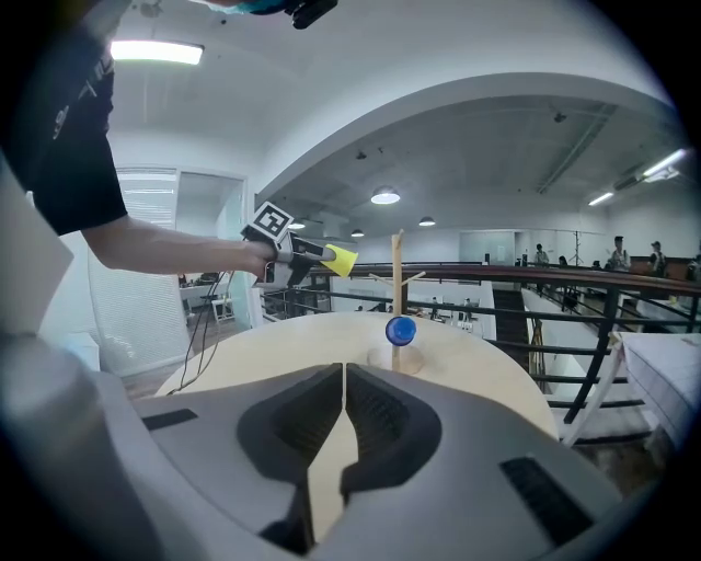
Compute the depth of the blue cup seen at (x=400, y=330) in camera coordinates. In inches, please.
13.0 inches.
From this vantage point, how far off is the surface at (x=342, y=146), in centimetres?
129.2 centimetres.
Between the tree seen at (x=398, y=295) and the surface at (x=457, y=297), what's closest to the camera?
The tree seen at (x=398, y=295).
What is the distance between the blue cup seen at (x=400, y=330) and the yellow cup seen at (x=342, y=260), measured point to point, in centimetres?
20.3 centimetres.
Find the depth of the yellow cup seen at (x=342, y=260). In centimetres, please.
38.5 centimetres.
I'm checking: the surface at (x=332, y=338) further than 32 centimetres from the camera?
Yes.
